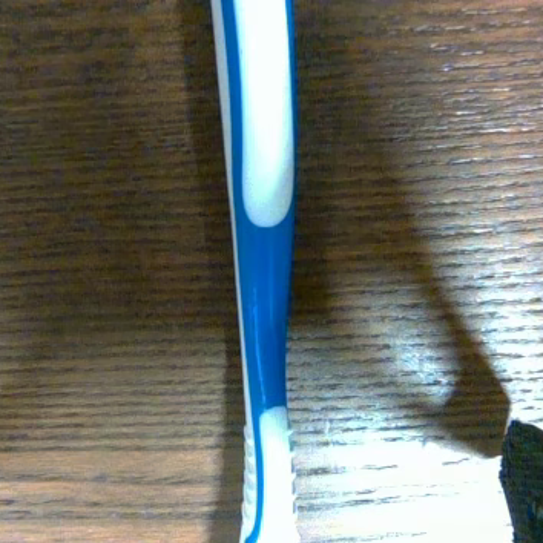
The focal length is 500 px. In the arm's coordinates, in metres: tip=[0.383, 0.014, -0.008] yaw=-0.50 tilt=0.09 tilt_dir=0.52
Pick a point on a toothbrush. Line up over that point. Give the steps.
Toothbrush: at (252, 22)
Going straight down, the gripper lands at: (226, 444)
Error right in the picture ≈ 0.003 m
Error up in the picture ≈ 0.074 m
Picture right, in the arm's axes = (cos(yaw), sin(yaw)) = (cos(-0.50), sin(-0.50)) = (0.878, -0.479)
Picture up, in the arm's axes = (-sin(yaw), cos(yaw)) = (0.479, 0.878)
Move = error right × picture right + error up × picture up = 0.003 × (0.878, -0.479) + 0.074 × (0.479, 0.878) = (0.038, 0.064) m
Goal = tip + move = (0.383, 0.014) + (0.038, 0.064) = (0.421, 0.078) m
Length of the move = √(0.038² + 0.064²) = 0.074 m
Lined up before moving (within 0.02 m)? 0.074 ≥ 0.02, so no
